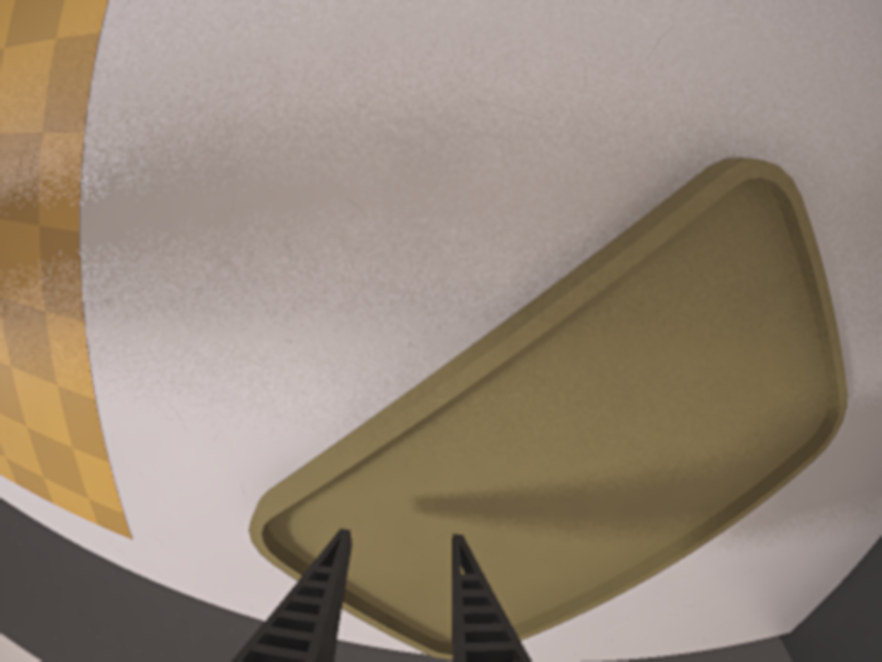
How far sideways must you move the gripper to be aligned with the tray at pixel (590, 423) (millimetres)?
To line the gripper up with the tray at pixel (590, 423), it needs to move 60 mm to the right.
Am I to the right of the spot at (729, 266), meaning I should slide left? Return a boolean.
False
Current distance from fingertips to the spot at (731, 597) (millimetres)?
The straight-line distance between the gripper tips and the spot at (731, 597) is 221 mm.
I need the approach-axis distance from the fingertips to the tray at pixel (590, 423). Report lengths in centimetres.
The tray at pixel (590, 423) lies ahead of the gripper tips, along the gripper axis, by 1.9 cm.
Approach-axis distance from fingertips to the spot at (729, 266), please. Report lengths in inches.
Moving straight along its axis, the tool tip reaches the level of the spot at (729, 266) after 0.7 in.
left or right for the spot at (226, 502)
The spot at (226, 502) is positioned to the gripper's left.
